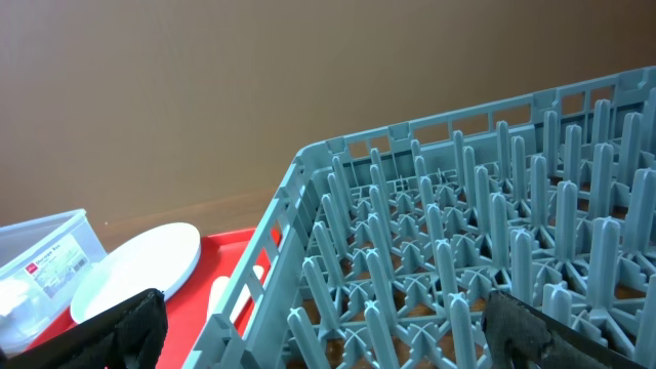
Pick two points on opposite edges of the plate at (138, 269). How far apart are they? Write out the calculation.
Real size ≈ 18.2 cm
Edge pixels: (79, 285), (200, 252)
Apparent size = sqrt((200 - 79)^2 + (285 - 252)^2) = 125 px
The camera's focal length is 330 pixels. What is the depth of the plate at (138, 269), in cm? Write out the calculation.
Distance from the camera = focal length * real size / apparent size = 330 * 18.2 / 125 = 48.0 cm
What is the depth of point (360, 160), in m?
0.496
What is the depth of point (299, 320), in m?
0.227
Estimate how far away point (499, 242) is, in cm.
31.3
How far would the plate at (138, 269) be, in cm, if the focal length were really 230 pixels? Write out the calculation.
Distance from the camera = focal length * real size / apparent size = 230 * 18.2 / 125 = 33.5 cm
